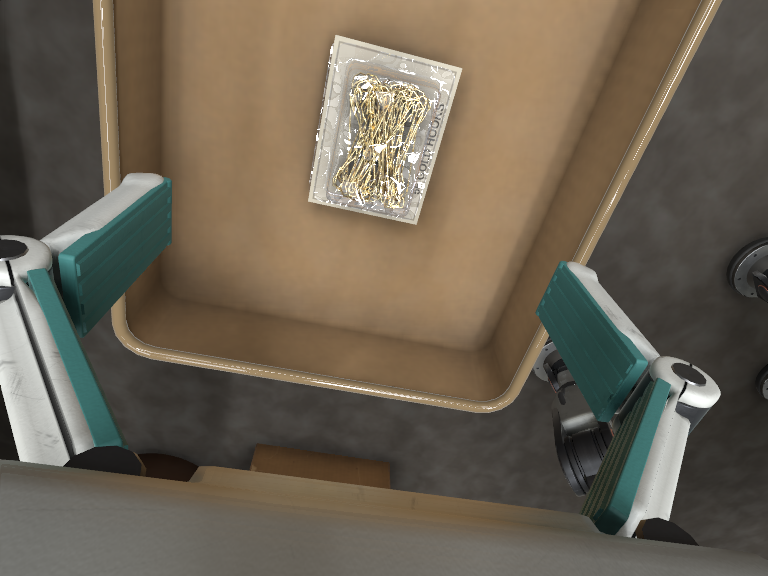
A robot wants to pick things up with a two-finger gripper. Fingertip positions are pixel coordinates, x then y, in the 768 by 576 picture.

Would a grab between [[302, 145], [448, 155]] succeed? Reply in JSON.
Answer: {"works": true}

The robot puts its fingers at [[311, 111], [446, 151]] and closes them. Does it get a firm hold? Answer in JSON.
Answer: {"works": true}

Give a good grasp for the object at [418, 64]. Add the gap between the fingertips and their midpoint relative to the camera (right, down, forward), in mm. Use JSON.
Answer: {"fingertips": [[305, 117], [451, 152]], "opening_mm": 90, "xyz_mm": [-2, -92, 284]}

